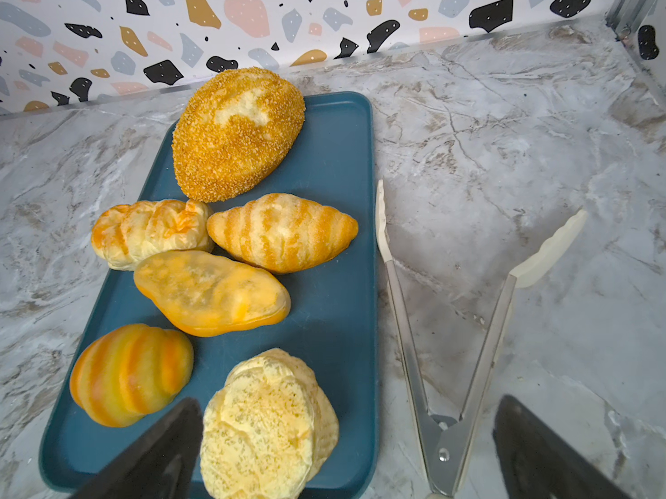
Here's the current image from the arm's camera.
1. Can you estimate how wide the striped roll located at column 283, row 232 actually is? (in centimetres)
Around 6.5 centimetres.
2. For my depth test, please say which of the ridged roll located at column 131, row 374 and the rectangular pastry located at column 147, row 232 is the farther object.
The rectangular pastry.
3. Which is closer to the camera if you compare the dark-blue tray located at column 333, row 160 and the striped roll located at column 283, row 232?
The striped roll.
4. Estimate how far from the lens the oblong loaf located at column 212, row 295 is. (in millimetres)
Around 238 millimetres.
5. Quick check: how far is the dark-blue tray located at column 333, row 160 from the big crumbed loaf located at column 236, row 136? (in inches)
Around 4.1 inches.
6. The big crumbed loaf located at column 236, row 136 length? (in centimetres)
Around 14.6 centimetres.
